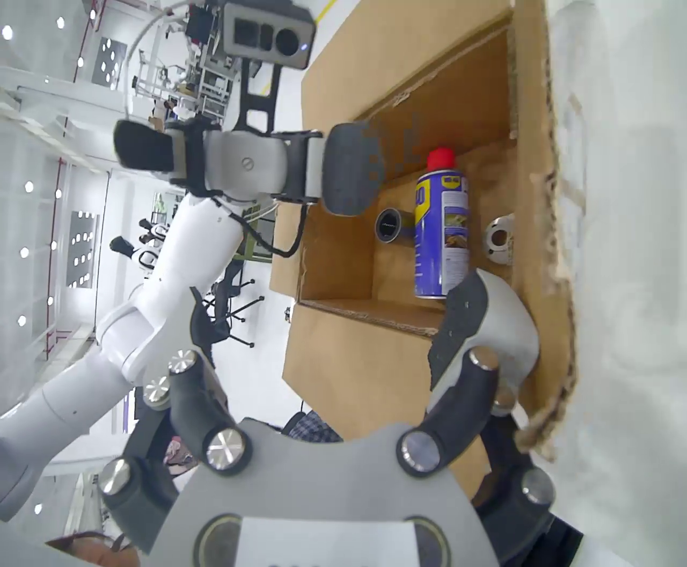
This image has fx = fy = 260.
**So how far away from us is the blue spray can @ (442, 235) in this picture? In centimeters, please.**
30.8 cm

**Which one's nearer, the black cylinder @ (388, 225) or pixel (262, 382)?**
the black cylinder @ (388, 225)

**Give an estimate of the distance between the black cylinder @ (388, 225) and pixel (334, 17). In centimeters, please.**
249.6 cm

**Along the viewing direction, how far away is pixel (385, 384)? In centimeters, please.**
22.9 cm

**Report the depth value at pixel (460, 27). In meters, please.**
0.183 m

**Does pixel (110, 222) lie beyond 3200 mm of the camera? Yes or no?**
yes

